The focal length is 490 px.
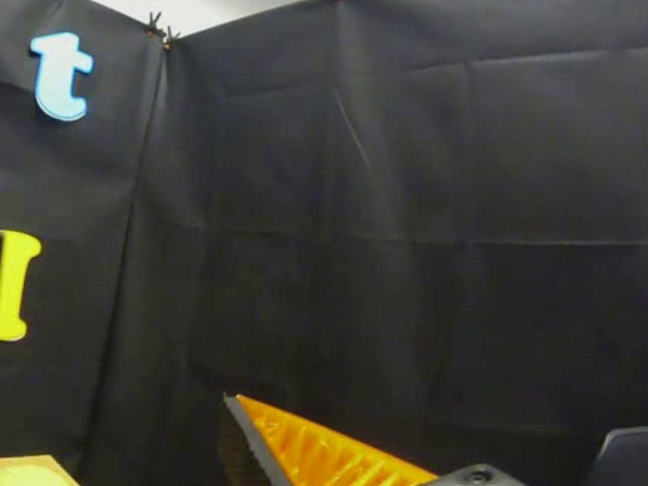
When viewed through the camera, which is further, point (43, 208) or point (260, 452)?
point (43, 208)

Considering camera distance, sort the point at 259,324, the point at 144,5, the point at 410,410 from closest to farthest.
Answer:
the point at 410,410 < the point at 259,324 < the point at 144,5

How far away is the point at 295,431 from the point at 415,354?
2.490ft

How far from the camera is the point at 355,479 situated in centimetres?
10.7

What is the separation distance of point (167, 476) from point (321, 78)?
1108 millimetres

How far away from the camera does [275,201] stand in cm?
101.4

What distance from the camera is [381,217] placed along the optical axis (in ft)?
2.999

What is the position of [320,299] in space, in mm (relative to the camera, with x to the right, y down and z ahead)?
(-3, 123, 943)

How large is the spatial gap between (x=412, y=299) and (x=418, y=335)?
7.2 cm

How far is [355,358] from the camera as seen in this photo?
2.930 ft

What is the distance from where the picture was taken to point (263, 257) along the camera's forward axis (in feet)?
3.308

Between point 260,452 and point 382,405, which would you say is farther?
point 382,405

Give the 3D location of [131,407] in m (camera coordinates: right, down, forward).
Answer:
(-0.448, 0.494, 1.095)

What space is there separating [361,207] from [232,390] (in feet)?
1.656

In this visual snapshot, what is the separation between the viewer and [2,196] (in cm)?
85.0

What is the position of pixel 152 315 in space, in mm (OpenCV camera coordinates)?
(-412, 210, 1116)

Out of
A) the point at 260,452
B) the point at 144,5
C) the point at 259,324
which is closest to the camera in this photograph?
the point at 260,452

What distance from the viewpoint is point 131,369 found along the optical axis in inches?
43.93

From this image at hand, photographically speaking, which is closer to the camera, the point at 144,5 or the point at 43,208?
the point at 43,208

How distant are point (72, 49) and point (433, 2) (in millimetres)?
874

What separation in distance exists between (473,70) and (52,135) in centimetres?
94.4

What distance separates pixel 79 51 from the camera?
0.985 meters

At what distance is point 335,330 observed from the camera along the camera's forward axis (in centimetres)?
92.0
